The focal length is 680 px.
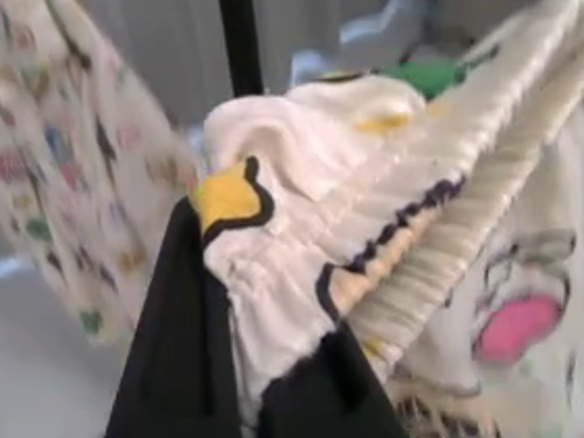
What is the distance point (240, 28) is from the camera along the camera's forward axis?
0.80 m

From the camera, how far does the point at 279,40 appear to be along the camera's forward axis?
1842 mm

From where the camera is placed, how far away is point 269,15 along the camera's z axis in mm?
1756

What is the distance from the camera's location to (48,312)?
4.657 feet

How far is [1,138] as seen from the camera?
66.6 cm

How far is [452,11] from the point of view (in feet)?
6.35

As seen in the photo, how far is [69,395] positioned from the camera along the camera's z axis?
4.182 feet

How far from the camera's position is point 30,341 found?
1.37 meters
